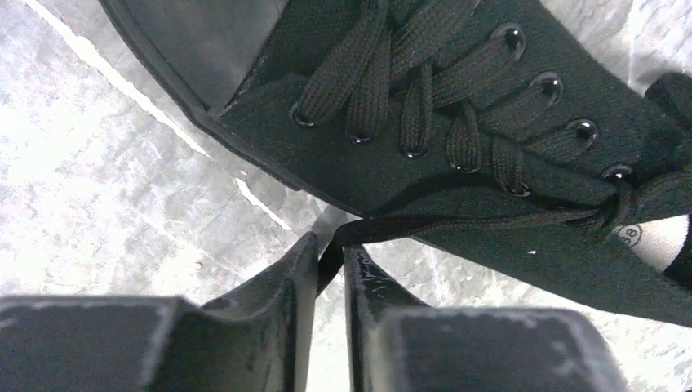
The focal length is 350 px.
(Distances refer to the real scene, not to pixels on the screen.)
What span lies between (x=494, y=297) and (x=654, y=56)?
0.128 meters

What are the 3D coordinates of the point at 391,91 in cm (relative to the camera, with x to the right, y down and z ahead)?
(1.4, -3.3, 11.0)

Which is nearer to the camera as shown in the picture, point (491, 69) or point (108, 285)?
point (491, 69)

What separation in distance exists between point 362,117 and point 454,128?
32 mm

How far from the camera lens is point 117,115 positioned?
0.401 feet

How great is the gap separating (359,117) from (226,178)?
0.196ft

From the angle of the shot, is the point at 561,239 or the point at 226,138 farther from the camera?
the point at 561,239

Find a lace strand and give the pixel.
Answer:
(457, 220)

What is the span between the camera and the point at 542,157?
0.417 feet

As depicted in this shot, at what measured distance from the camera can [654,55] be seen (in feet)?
0.480

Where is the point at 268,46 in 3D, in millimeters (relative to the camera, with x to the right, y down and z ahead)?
(-23, -46, 106)

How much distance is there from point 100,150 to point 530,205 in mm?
158

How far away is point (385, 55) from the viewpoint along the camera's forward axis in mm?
104

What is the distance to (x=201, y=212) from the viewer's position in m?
0.140

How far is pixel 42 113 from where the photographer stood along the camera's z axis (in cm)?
11.8

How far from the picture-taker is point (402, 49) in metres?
0.105

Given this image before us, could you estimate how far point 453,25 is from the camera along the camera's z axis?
0.105 meters

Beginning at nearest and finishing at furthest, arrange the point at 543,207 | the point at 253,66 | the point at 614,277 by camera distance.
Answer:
the point at 253,66
the point at 543,207
the point at 614,277
